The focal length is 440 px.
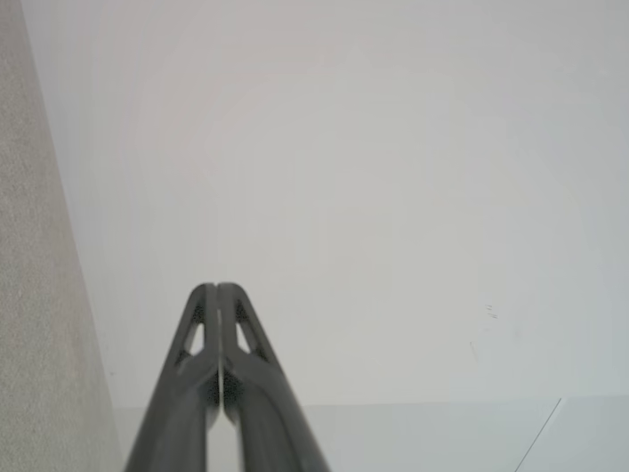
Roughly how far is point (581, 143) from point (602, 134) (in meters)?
0.024

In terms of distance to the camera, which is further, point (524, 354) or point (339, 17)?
point (524, 354)

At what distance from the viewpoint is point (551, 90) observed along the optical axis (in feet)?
1.779

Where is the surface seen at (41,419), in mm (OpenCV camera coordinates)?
(-202, 139, 294)

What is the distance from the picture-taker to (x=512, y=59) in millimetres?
519

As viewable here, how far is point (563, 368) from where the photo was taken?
806 millimetres

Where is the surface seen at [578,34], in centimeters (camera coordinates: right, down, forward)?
(27.4, -21.3, 51.1)

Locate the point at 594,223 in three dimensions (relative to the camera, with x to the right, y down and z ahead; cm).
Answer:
(35.9, -1.8, 64.7)

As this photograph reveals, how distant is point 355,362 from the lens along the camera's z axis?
75.5 cm

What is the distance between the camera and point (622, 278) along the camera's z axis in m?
0.708

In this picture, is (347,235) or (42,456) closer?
(42,456)

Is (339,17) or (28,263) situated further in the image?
(339,17)

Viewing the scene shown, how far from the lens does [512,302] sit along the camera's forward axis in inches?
28.15

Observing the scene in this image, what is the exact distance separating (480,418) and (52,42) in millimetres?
918

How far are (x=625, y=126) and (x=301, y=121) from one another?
37.3cm

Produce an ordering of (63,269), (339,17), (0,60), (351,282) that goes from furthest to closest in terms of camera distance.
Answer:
(351,282) → (339,17) → (63,269) → (0,60)

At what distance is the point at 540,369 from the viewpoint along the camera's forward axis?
80.3cm

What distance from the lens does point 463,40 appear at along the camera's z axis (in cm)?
50.4

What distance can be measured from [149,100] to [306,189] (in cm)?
22.7

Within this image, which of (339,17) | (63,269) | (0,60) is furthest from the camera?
(339,17)

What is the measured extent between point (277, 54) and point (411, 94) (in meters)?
0.161

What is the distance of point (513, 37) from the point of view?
0.507 meters

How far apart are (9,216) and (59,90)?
29.7 cm
